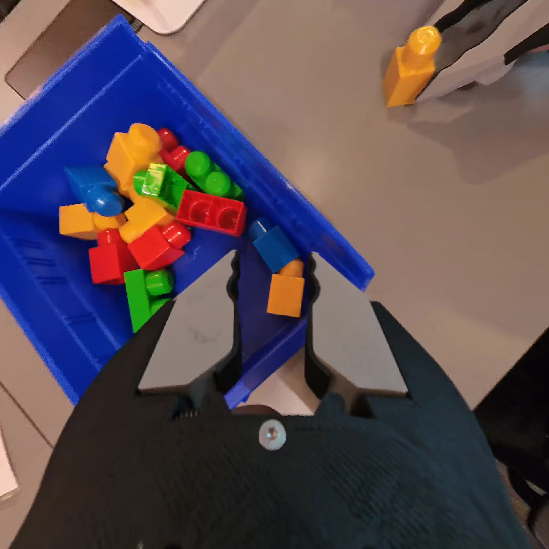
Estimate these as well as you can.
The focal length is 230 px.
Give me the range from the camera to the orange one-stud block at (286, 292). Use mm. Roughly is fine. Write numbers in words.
Two hundred twenty millimetres
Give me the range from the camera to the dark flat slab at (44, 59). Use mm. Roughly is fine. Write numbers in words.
Three hundred eleven millimetres
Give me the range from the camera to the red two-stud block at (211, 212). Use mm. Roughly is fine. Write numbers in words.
Two hundred thirty-two millimetres
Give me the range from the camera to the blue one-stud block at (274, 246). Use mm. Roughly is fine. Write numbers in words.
Two hundred twenty-six millimetres
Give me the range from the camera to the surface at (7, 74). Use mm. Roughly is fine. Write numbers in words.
Three hundred sixteen millimetres
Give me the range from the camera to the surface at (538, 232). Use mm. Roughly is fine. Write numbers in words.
Two hundred thirty-two millimetres
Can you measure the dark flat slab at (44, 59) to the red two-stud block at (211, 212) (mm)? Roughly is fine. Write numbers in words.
Three hundred forty-six millimetres
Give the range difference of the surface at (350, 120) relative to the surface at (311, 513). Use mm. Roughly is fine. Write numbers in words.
Two hundred twenty-two millimetres
